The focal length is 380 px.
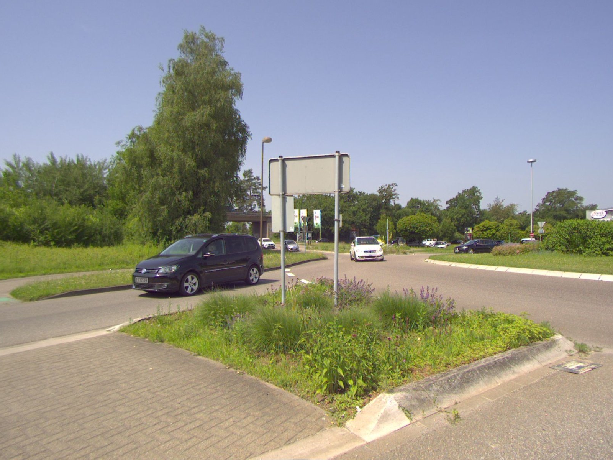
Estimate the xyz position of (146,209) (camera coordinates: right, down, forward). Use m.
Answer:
(-12.98, -1.58, 30.45)

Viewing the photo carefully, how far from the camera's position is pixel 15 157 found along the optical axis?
206ft

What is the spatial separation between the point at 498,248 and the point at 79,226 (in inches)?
1065

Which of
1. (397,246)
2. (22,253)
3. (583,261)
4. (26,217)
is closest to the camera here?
(583,261)

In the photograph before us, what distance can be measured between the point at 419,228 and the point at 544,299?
161 ft

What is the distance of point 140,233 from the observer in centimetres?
3152

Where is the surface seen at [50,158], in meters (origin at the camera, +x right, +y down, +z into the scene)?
(-42.45, -11.32, 62.15)

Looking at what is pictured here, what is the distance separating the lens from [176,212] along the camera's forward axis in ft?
105

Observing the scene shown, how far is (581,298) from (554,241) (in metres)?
12.7

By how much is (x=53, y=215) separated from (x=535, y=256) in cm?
2738

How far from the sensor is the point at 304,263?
20457 mm

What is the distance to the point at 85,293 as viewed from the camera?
10.3 m

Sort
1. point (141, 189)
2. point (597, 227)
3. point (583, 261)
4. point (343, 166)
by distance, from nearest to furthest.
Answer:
point (343, 166)
point (583, 261)
point (597, 227)
point (141, 189)

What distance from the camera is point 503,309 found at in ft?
24.2

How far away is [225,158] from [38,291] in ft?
79.9

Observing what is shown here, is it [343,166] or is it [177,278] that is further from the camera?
[177,278]

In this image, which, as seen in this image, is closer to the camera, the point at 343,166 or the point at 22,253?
the point at 343,166

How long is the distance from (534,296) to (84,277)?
45.2ft

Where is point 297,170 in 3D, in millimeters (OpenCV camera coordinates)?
(-184, -1202, 7866)

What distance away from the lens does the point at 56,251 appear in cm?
2152

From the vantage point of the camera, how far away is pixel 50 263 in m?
18.1

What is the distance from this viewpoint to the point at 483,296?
8751 millimetres

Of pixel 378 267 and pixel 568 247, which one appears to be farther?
pixel 568 247
